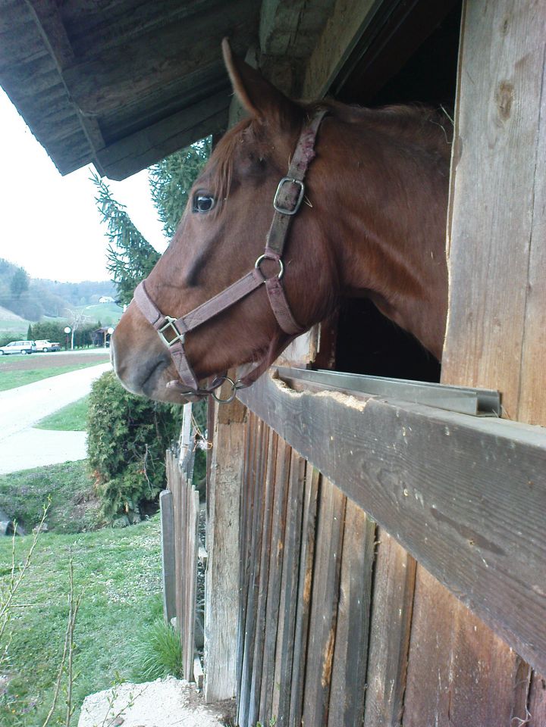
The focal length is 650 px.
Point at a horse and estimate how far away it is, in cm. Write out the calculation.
Location: (317, 252)
Edge pixels: (117, 373), (447, 119)
Size in the image = √((447 - 117)² + (373 - 119)²) = 416 px
Real size ≈ 80.1 cm
Distance from the camera = focal length · real size / size in the image = 650 · 80.1 / 416 = 125.2 cm
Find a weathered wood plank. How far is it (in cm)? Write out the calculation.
Location: (223, 554)
Edge pixels: (218, 700), (230, 404)
Size in the image = √((230 - 218)² + (700 - 404)²) = 296 px
Real size ≈ 126.8 cm
Distance from the camera = focal length · real size / size in the image = 650 · 126.8 / 296 = 278.4 cm
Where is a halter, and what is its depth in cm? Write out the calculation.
Location: (245, 284)
Edge pixels: (179, 386), (324, 111)
Size in the image = √((324 - 179)² + (386 - 111)²) = 311 px
Real size ≈ 60.4 cm
Distance from the camera = focal length · real size / size in the image = 650 · 60.4 / 311 = 126.2 cm
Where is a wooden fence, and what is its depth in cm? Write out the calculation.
Location: (180, 558)
Edge pixels: (183, 429), (189, 681)
Size in the image = √((189 - 183)² + (681 - 429)²) = 252 px
Real size ≈ 123.3 cm
Distance from the camera = focal length · real size / size in the image = 650 · 123.3 / 252 = 318.0 cm
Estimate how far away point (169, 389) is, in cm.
137.9
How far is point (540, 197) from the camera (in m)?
0.74
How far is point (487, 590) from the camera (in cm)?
71.1
